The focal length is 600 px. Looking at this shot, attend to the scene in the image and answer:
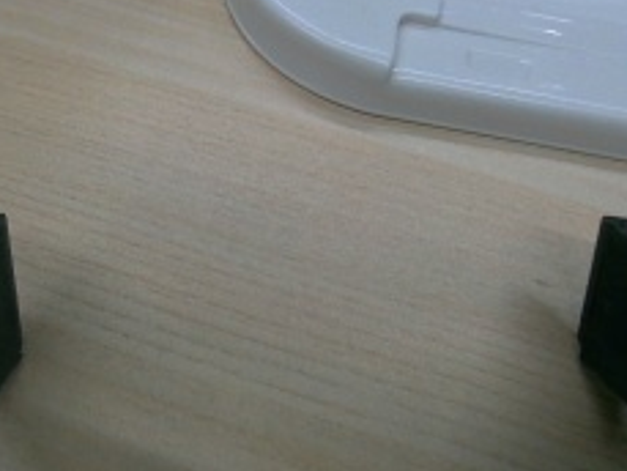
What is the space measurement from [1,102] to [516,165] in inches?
4.04

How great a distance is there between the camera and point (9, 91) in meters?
0.114

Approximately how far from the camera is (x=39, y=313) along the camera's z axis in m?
0.098

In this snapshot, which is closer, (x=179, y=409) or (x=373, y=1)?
(x=179, y=409)

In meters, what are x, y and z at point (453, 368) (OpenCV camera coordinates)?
(0.022, 0.021, 0.102)

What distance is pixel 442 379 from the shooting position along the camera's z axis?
101 millimetres

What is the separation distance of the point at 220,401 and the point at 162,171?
4.4cm

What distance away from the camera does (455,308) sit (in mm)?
106

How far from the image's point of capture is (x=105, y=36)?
0.121 m

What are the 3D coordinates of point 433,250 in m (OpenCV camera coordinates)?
(0.021, 0.002, 0.110)

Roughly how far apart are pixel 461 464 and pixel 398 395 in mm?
13

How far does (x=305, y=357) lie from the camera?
10.0cm

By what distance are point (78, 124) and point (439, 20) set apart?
0.241 ft

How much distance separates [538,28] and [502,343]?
62 mm

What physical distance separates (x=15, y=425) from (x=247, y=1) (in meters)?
0.089

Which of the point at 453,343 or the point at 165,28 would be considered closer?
the point at 453,343

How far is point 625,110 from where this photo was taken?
11.3 cm

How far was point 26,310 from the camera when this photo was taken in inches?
3.86

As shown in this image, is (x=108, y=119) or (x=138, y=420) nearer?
(x=138, y=420)

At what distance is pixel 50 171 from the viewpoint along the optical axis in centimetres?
10.8

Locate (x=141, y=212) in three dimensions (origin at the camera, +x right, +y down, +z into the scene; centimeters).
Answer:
(-3.2, -0.4, 10.7)
